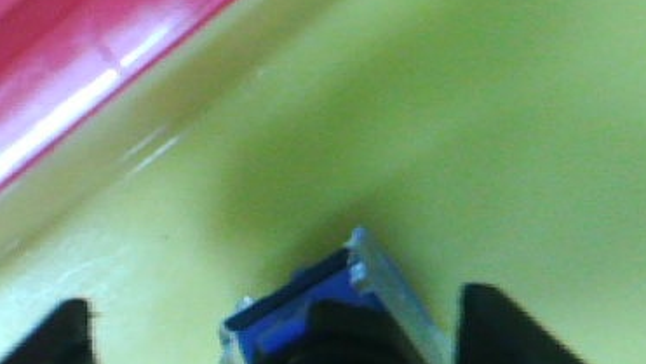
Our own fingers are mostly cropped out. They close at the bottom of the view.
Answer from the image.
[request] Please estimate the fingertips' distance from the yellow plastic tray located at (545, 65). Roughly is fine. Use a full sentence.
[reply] Measured from the fingertips, the yellow plastic tray located at (545, 65) is 0.08 meters away.
